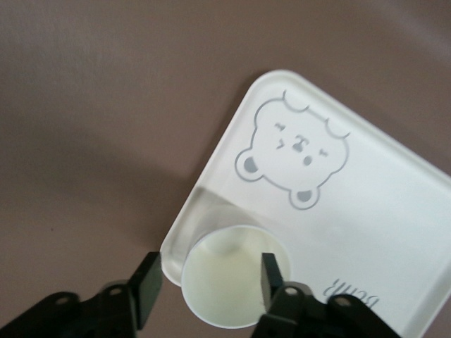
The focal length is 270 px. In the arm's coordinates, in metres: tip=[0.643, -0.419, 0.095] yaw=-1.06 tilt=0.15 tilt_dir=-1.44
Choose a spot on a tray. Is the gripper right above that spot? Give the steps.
Tray: pixel (356, 205)
Going straight down, the gripper lands at: (203, 229)
Gap right in the picture ≈ 0.156 m
Gap up in the picture ≈ 0.008 m
Picture right, in the arm's axes = (cos(yaw), sin(yaw)) = (cos(-1.06), sin(-1.06)) = (0.489, -0.872)
Picture up, in the arm's axes = (-sin(yaw), cos(yaw)) = (0.872, 0.489)
Move = gap right * picture right + gap up * picture up = 0.156 * (0.489, -0.872) + 0.008 * (0.872, 0.489) = (0.083, -0.132) m
New position = tip + move = (0.643, -0.419) + (0.083, -0.132) = (0.726, -0.551) m
Distance to move = sqrt(0.083^2 + (-0.132)^2) = 0.156 m
Lined up (within 0.02 m)? 0.156 >= 0.02, so no
